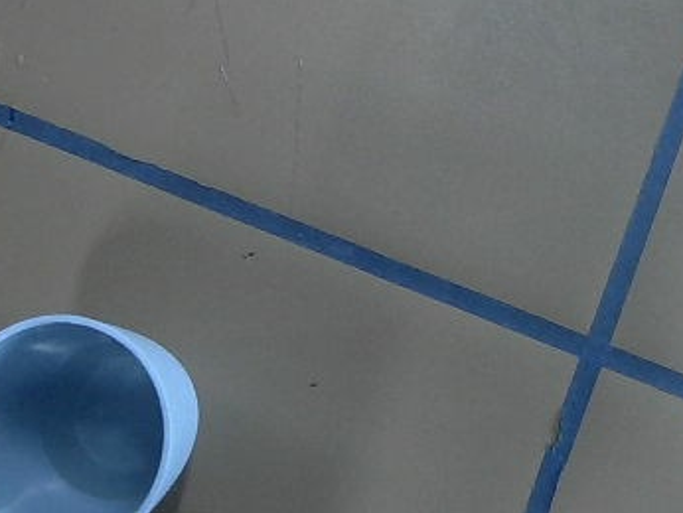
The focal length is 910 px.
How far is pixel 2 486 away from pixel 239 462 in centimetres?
10.2

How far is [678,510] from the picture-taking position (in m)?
0.395

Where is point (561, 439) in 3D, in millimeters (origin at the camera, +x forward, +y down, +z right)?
(400, 78, 95)

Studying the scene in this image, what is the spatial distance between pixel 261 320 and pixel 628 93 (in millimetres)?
197

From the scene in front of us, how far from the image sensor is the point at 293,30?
16.63 inches

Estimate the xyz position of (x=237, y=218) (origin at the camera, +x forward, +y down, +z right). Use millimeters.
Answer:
(415, -18, -47)

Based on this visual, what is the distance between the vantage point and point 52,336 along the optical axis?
34.6 centimetres

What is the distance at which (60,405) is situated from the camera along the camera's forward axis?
395 millimetres

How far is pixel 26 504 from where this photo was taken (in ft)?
1.126

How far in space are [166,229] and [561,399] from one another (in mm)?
190

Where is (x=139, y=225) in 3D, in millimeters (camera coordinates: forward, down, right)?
(416, -14, -92)

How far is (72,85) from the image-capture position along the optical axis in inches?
16.70

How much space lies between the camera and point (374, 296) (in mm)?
409

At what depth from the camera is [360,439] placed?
40.4cm

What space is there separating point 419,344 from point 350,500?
72 mm

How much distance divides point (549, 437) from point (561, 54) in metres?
0.173

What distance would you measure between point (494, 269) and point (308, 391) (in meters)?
0.098

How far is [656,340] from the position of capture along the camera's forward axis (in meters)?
0.402
